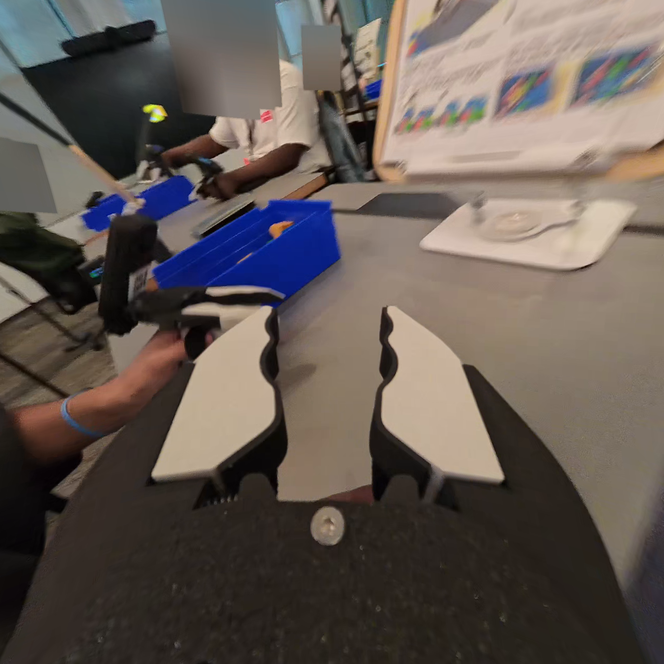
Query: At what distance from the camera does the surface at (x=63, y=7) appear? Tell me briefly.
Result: About 10.4 feet.
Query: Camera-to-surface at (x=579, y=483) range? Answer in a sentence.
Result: It's about 0.6 feet away.
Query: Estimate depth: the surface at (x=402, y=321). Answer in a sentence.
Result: The surface at (x=402, y=321) sits about 0.4 feet away.
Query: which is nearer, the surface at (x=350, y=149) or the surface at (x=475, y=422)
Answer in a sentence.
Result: The surface at (x=475, y=422) is the nearer one.
